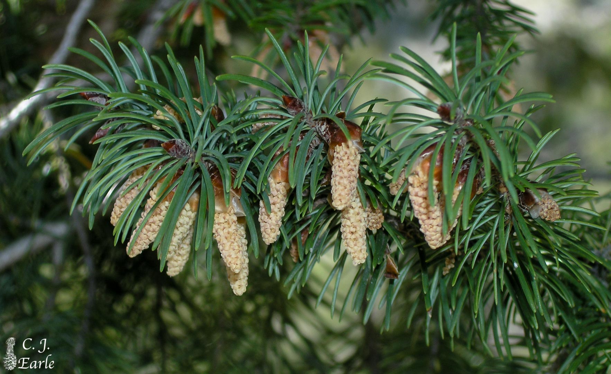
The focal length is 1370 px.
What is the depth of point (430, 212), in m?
0.414
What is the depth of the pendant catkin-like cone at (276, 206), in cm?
42.5
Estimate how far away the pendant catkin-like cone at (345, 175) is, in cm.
41.6
